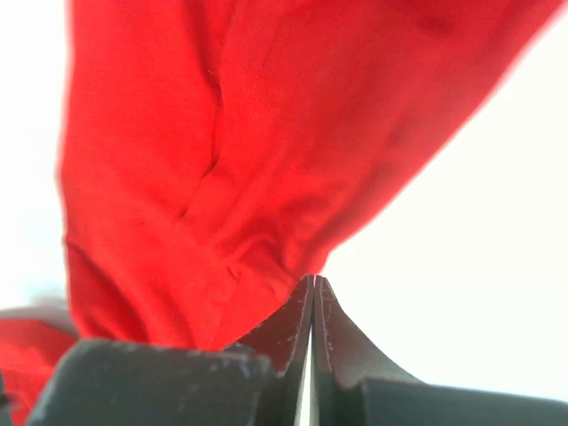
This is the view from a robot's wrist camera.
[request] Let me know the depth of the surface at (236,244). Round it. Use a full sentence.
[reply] Seen from the camera, the surface at (236,244) lies at a depth of 24 centimeters.
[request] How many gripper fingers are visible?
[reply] Two fingers.
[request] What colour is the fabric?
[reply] The fabric is bright red.
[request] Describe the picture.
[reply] Two dark gripper fingertips meet at the bottom of the view, over crumpled red fabric on a white surface.
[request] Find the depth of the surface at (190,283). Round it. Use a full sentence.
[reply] The camera sees the surface at (190,283) at a depth of 26 centimeters.
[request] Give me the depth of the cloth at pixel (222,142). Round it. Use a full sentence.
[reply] Relative to the camera, the cloth at pixel (222,142) sits at a depth of 21 centimeters.
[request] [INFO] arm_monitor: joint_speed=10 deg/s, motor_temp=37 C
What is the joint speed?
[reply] 10 deg/s
